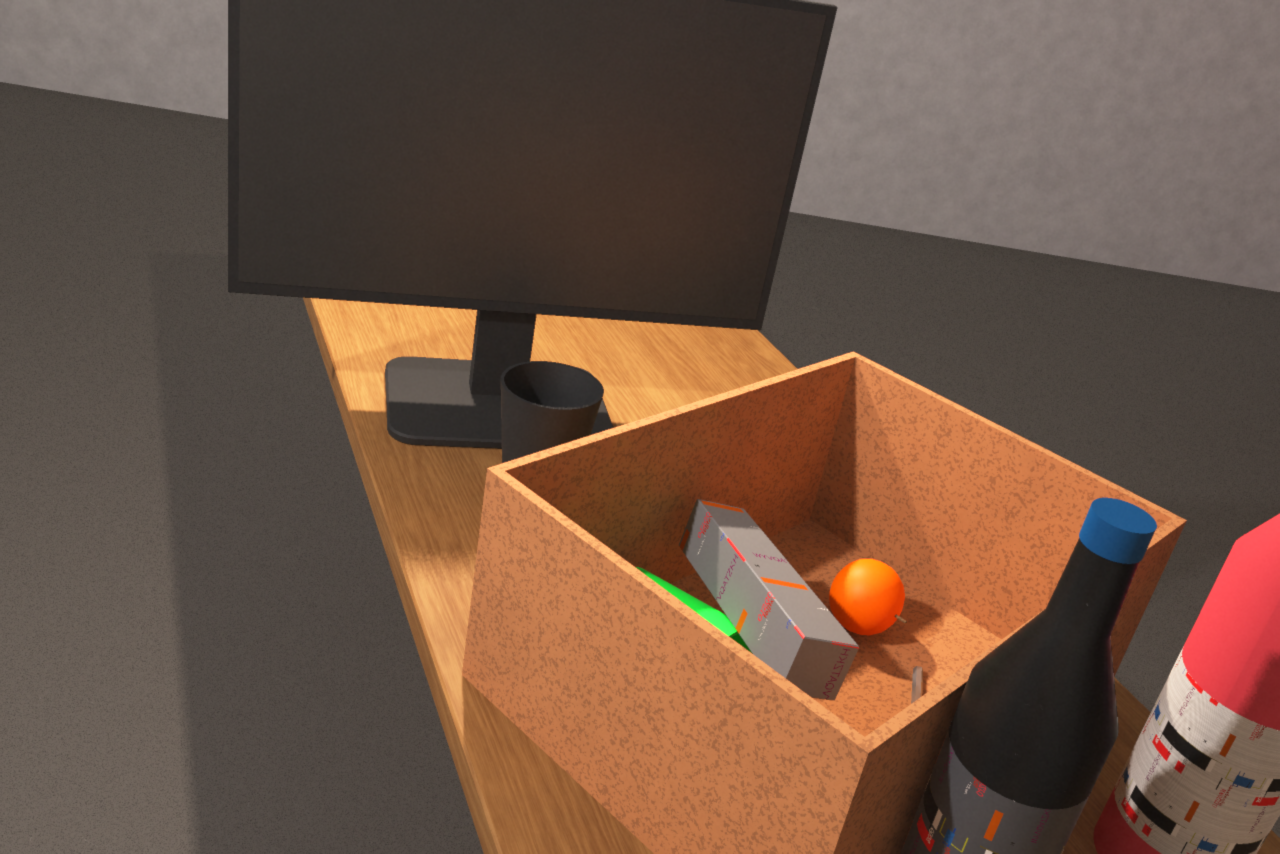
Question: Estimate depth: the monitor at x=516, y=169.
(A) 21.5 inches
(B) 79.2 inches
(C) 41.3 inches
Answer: C

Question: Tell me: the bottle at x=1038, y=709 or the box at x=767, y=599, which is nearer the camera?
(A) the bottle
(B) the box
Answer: A

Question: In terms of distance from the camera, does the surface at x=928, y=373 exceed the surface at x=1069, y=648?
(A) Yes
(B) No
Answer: A

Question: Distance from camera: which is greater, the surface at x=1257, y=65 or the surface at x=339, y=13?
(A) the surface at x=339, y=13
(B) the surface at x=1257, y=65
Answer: B

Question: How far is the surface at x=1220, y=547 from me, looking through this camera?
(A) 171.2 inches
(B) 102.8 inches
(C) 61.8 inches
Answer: B

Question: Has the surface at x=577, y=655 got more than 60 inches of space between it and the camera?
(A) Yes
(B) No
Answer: B

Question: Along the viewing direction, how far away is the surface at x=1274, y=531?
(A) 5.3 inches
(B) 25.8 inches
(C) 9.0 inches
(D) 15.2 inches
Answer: B

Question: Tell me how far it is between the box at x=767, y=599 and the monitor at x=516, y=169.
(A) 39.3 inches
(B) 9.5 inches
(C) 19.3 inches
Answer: C

